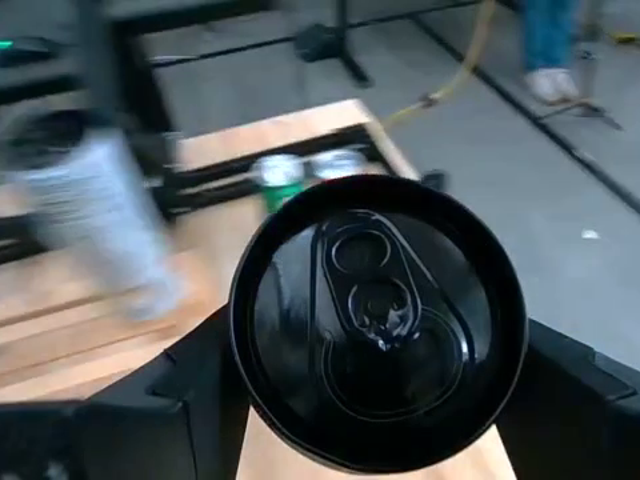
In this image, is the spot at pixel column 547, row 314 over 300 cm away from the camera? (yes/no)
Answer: no
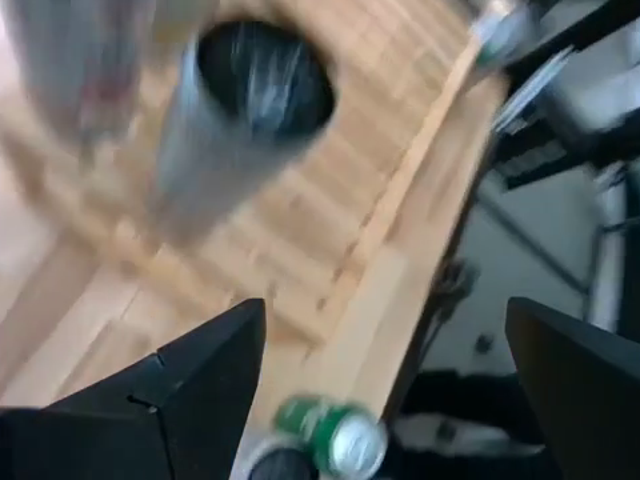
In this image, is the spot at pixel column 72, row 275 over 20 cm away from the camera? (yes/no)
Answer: yes
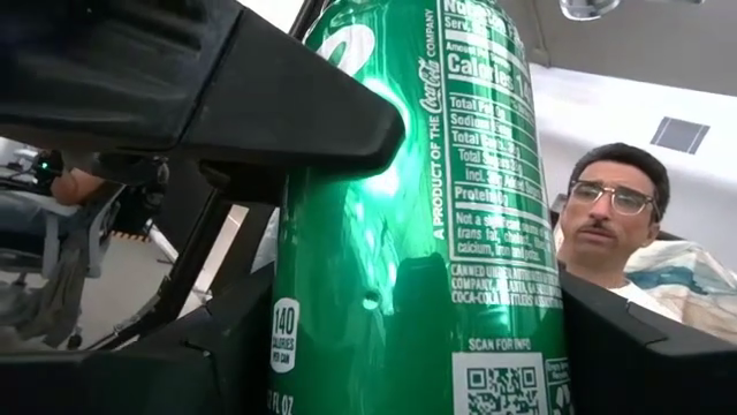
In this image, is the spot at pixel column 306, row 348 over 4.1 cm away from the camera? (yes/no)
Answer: yes
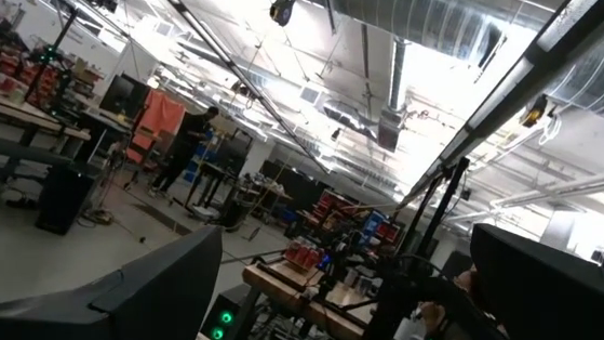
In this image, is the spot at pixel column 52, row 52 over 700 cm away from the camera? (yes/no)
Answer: no
